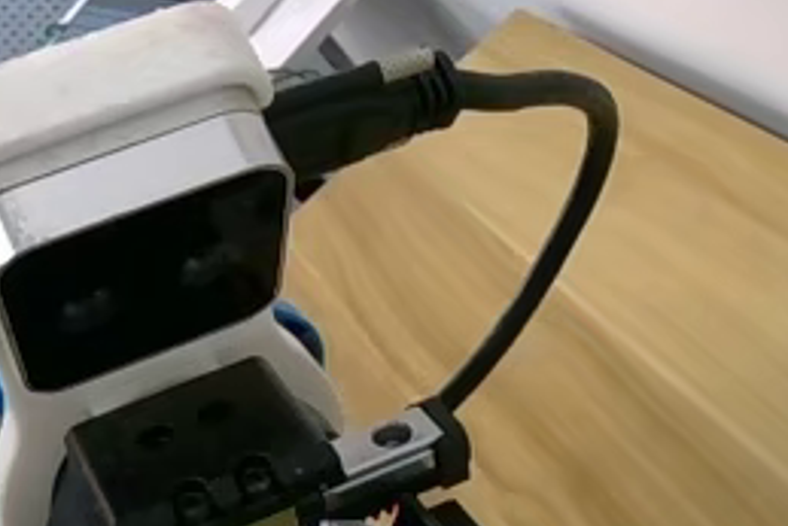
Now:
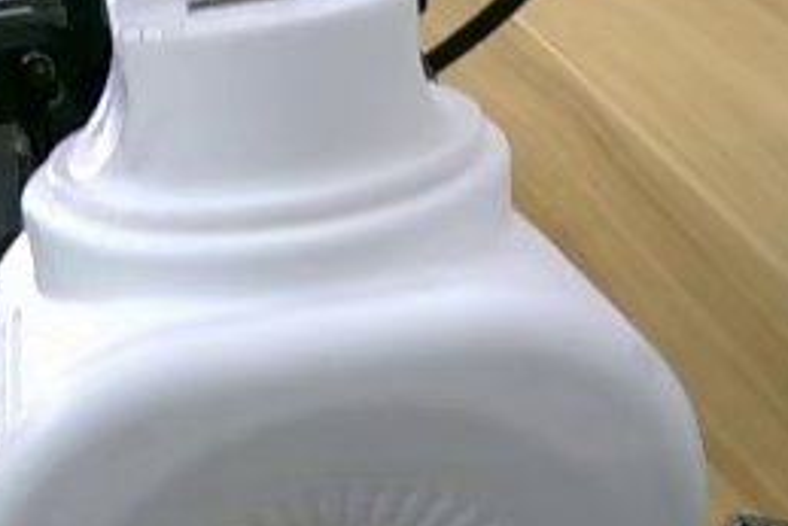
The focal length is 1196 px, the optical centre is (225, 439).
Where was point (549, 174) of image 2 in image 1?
[567, 411]
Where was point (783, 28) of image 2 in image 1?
[777, 240]
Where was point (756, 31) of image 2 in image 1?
[750, 245]
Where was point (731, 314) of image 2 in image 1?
out of view
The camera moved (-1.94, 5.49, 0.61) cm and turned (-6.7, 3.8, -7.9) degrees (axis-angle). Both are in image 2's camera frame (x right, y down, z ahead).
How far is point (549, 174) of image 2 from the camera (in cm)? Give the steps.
In image 1: (567, 411)
Lens distortion: small
Corrected for the turn = (567, 411) rotated by (6.7, -3.8, 7.9) degrees = (495, 314)
Parallax in y = 314 − 174 = 140 px
Pixels from centre = 314 − 439 = -125 px
Depth = (focal length × move down − pixels from centre × move ahead) / parallax = (1196 × 5.49 − (-125) × 0.61) / 140 = (6566.04 − (-76.25)) / 140 = 6642.29 / 140 = 47.4 cm
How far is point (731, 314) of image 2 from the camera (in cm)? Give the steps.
In image 1: out of view, so can't triangulate
Depth by eye ≈ 38.8 cm
